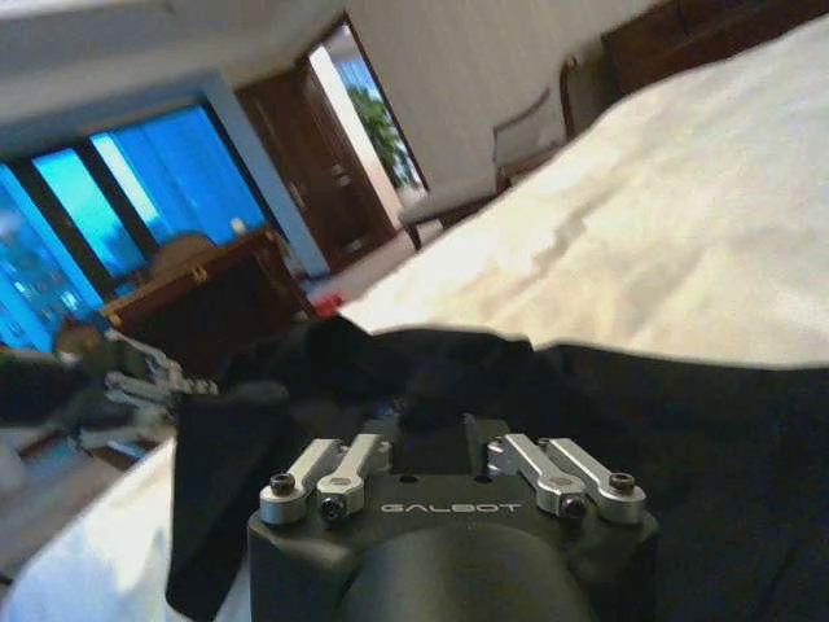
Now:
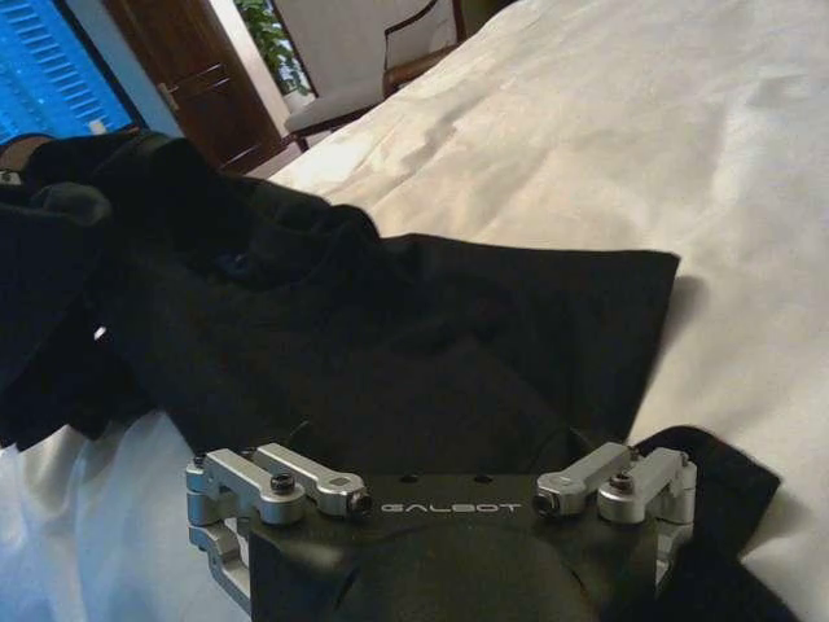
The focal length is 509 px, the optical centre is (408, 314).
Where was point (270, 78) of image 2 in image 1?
[385, 176]
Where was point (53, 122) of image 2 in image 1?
[204, 223]
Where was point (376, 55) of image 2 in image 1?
[484, 151]
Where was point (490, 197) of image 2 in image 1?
[638, 300]
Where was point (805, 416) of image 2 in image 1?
out of view
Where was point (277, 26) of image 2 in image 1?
[394, 131]
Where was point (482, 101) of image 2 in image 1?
[612, 197]
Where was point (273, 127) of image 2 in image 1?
[387, 220]
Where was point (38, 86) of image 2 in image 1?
[193, 192]
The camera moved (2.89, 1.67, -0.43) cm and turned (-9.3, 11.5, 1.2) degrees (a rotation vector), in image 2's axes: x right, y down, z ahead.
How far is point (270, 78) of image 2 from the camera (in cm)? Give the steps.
In image 1: (385, 176)
Lens distortion: small
Corrected for the turn = (385, 176) rotated by (9.3, -11.5, -1.2) degrees = (271, 78)
Parallax in x = 271 − 270 = 1 px, too small to triangulate
Depth ≈ 504.5 cm
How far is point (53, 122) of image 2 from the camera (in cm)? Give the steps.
In image 1: (204, 223)
Lens distortion: small
Corrected for the turn = (204, 223) rotated by (9.3, -11.5, -1.2) degrees = (56, 124)
Parallax in x = 56 − 53 = 3 px, too small to triangulate
Depth ≈ 437.4 cm
